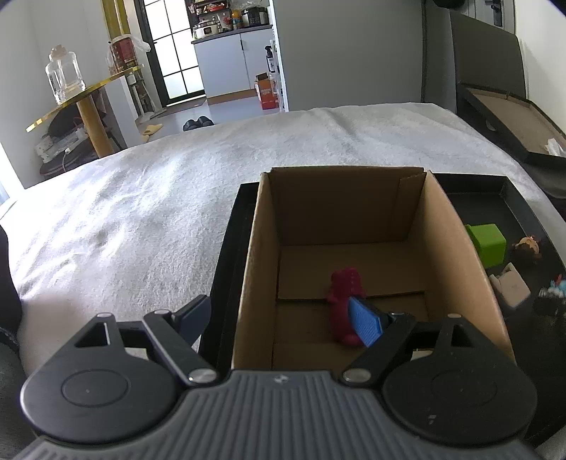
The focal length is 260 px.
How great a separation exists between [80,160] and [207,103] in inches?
64.19

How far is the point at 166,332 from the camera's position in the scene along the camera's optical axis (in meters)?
0.077

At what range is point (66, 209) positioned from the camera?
45.0cm

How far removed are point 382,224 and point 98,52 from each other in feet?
6.167

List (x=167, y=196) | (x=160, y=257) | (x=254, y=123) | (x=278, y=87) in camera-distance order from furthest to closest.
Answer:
1. (x=278, y=87)
2. (x=254, y=123)
3. (x=167, y=196)
4. (x=160, y=257)

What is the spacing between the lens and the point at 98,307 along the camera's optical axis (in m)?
0.238

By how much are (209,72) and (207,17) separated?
26.84 inches

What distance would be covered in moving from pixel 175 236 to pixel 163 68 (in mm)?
2990

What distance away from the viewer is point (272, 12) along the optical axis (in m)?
1.023

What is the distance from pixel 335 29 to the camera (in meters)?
1.035

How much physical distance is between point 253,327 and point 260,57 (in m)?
2.517

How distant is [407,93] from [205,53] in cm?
179.3

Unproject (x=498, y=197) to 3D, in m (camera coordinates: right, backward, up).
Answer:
(0.310, -0.271, 0.051)

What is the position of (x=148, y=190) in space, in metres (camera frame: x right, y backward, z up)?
(-0.233, -0.427, 0.079)

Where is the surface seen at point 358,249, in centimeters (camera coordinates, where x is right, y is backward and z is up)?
(7.6, -24.1, -1.5)

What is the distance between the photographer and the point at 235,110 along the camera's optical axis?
203.3 centimetres

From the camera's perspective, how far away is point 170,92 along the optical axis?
100.15 inches

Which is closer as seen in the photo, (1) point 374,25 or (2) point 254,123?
(2) point 254,123

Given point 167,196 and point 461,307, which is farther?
point 167,196

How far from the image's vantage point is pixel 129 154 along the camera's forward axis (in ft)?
1.915

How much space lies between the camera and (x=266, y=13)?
1838 millimetres

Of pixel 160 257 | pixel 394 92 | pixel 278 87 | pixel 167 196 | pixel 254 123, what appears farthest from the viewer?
pixel 278 87

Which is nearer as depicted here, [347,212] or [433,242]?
[433,242]
